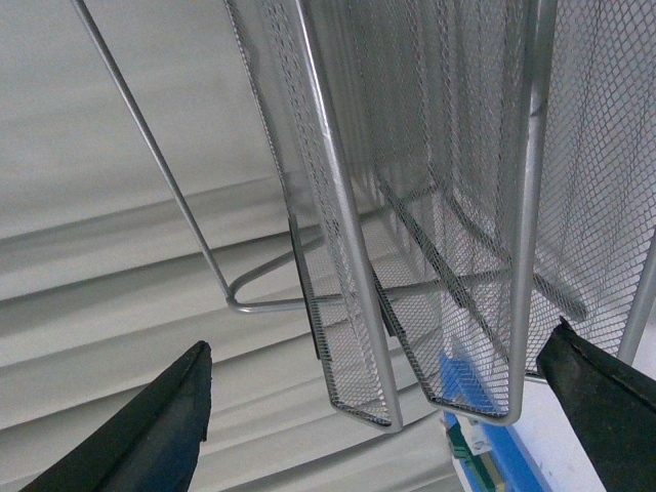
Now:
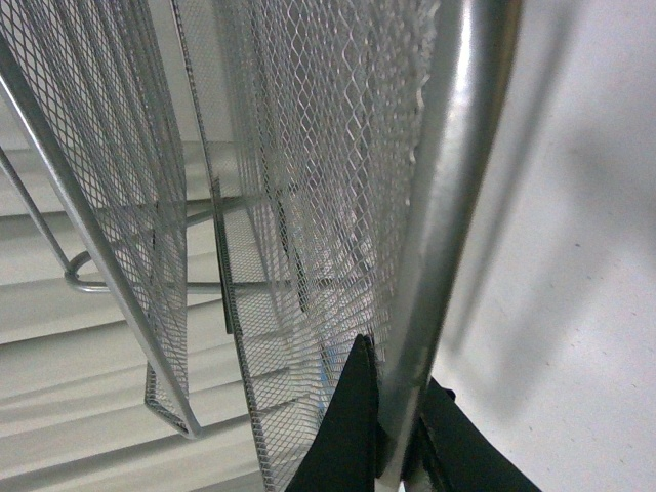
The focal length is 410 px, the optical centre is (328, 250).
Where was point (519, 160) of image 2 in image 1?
out of view
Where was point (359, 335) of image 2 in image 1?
on the gripper
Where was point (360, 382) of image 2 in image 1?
on the gripper
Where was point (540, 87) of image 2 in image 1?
out of view
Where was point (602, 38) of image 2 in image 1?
out of view
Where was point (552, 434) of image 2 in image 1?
out of view
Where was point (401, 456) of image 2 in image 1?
on the gripper
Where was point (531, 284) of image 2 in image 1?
out of view
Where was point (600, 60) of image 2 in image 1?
out of view
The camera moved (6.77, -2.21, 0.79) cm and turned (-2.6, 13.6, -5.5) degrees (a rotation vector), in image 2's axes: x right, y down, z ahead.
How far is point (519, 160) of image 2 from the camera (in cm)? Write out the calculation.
Match in image 1: out of view, so can't triangulate
Depth by eye ≈ 14.1 cm
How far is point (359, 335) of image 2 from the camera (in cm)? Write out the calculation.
Match in image 1: it moves with the camera, so can't triangulate
Depth by eye ≈ 9.5 cm
